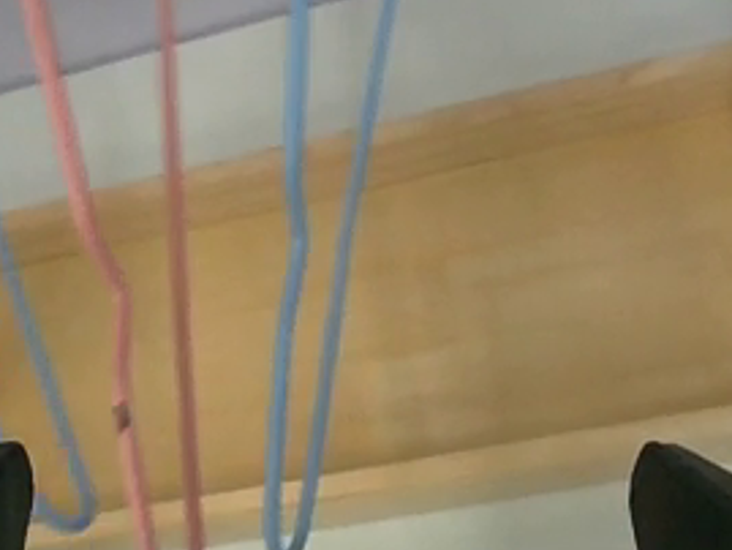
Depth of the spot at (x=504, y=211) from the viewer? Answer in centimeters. Maybe 67.9 centimeters.
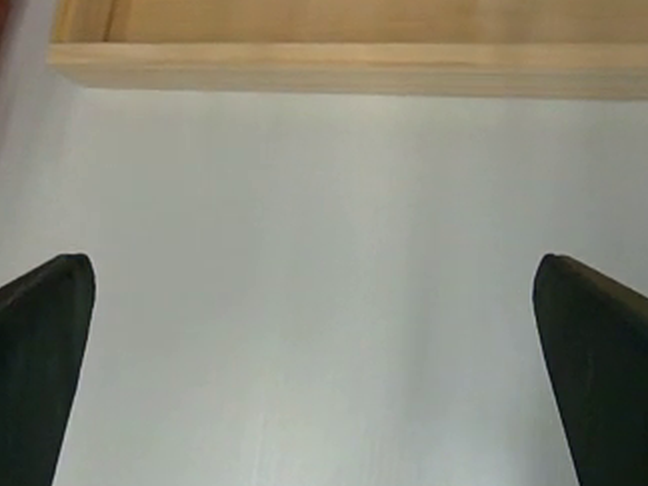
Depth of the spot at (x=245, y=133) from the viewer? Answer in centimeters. Maybe 54.8 centimeters.
